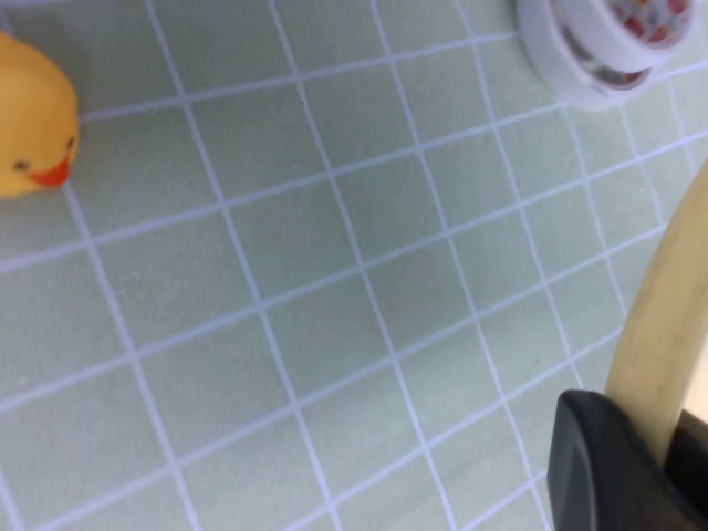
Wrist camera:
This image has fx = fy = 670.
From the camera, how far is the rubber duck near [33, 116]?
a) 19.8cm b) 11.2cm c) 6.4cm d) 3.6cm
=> a
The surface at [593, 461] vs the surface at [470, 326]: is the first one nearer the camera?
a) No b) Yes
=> b
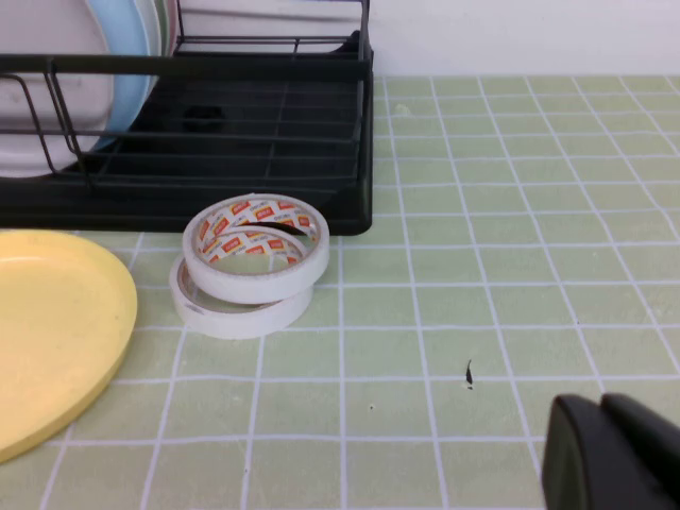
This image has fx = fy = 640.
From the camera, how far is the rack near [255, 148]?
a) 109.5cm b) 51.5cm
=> b
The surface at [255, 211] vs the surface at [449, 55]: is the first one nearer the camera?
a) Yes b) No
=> a
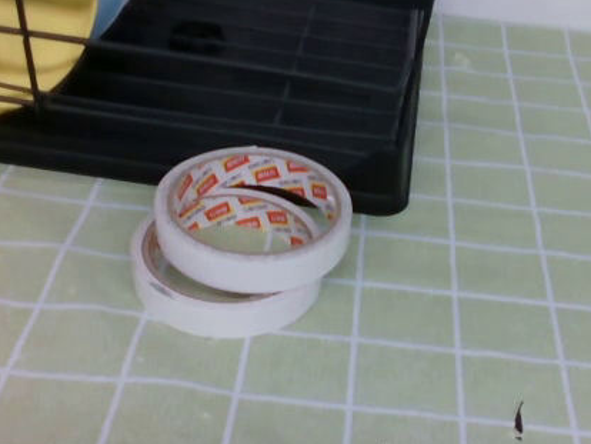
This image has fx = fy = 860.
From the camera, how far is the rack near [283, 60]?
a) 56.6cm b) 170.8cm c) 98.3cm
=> a
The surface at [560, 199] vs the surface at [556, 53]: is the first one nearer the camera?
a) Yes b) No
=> a
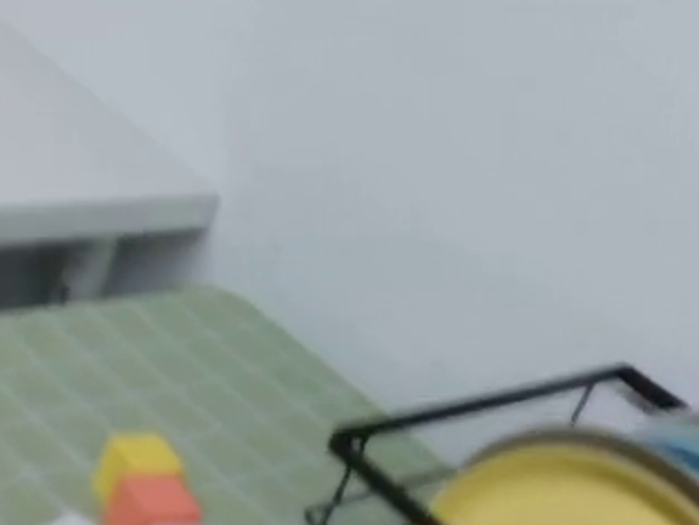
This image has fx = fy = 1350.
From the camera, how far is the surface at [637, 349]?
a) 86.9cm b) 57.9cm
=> a
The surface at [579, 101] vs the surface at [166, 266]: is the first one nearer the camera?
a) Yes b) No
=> a
